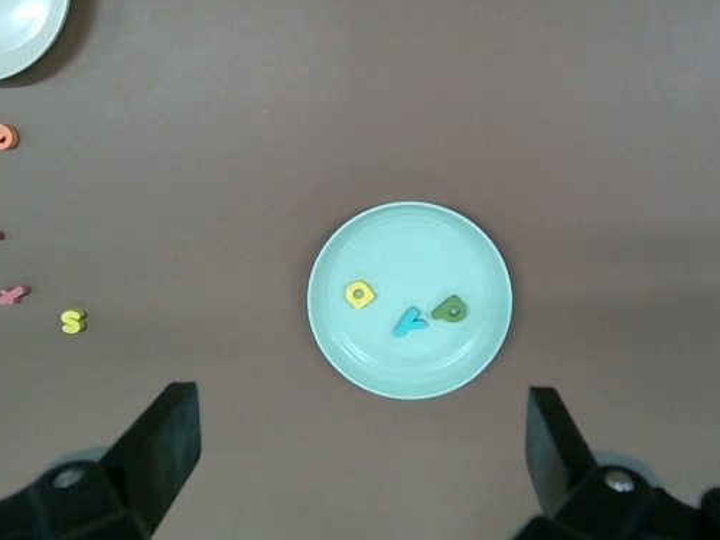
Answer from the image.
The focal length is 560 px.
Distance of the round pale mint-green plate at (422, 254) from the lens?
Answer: 55.2 centimetres
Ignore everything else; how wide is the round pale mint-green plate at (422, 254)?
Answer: 19.7 centimetres
